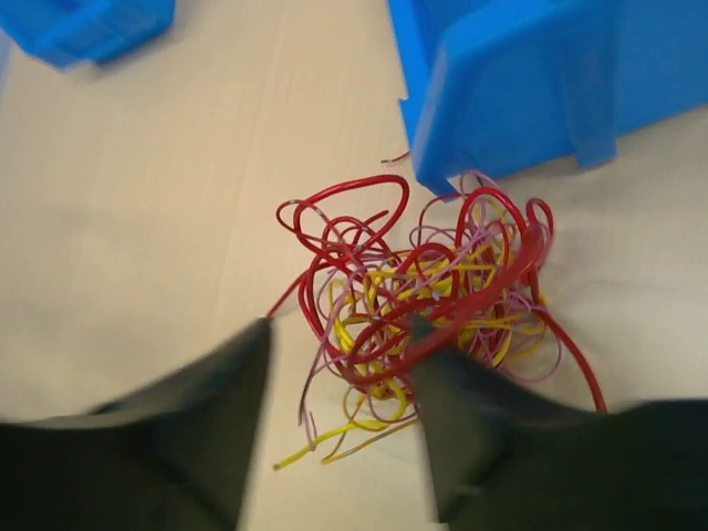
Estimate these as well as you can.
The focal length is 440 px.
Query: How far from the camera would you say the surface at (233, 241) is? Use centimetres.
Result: 30.6
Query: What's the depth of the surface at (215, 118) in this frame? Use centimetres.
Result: 33.8
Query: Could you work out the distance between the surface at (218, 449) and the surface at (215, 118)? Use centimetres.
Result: 30.6
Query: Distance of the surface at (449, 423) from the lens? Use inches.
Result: 3.2
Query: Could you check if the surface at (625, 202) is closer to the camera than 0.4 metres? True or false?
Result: True.
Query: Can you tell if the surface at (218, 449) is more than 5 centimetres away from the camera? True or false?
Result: True.
